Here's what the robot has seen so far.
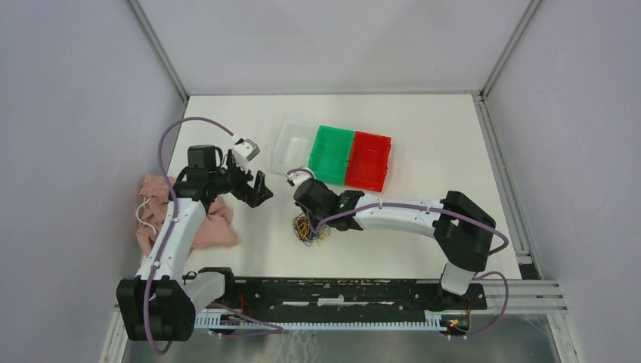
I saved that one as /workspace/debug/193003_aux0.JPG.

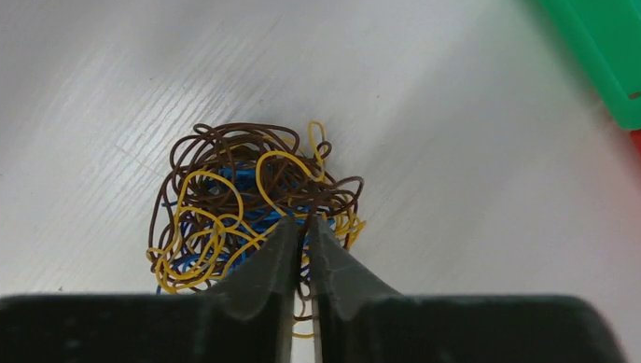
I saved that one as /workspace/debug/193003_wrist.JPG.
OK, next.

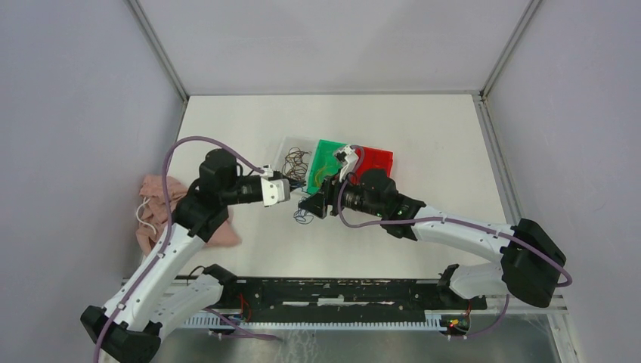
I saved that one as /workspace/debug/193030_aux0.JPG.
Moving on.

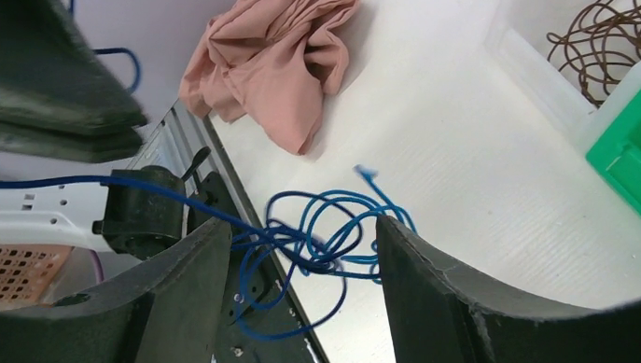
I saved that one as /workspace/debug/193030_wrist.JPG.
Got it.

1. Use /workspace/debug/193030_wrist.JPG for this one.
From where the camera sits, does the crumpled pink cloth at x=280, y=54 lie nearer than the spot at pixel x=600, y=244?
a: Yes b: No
b
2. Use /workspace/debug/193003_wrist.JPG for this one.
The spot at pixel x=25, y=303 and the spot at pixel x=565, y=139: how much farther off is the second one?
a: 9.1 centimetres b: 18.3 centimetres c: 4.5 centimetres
b
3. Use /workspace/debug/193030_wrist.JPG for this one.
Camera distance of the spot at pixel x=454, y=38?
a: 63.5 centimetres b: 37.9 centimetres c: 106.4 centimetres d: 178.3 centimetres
b
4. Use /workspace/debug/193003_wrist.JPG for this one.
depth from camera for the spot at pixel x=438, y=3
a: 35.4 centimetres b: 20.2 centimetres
b
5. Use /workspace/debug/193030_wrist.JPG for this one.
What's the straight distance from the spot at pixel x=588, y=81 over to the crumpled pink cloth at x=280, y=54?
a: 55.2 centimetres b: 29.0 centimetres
b
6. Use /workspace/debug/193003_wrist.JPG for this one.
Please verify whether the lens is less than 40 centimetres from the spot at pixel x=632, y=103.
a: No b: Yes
b
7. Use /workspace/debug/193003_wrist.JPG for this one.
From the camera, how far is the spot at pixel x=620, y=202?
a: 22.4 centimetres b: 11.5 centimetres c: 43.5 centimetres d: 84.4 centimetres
a
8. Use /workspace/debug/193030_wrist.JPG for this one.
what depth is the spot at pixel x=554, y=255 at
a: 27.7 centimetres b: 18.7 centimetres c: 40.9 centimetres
a
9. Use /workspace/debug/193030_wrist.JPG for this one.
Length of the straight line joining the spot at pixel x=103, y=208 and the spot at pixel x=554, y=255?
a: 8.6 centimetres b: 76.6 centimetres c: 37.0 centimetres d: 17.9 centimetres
c
